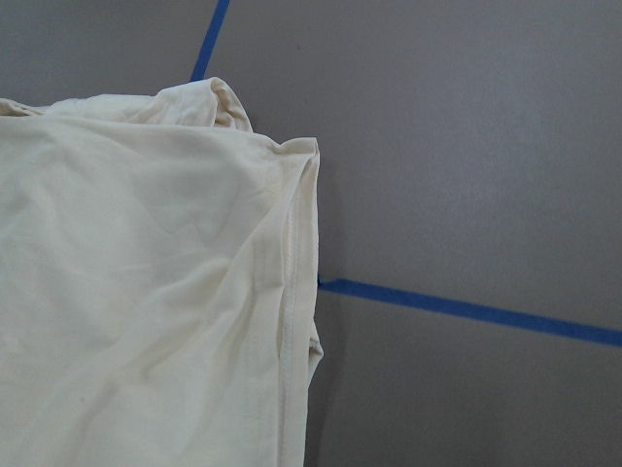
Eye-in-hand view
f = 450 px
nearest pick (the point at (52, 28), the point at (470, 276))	point at (470, 276)
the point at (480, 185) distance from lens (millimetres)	314
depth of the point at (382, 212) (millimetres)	312
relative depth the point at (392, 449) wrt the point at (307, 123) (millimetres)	-78
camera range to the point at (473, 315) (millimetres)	285
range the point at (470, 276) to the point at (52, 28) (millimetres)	398
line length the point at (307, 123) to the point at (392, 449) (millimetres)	229
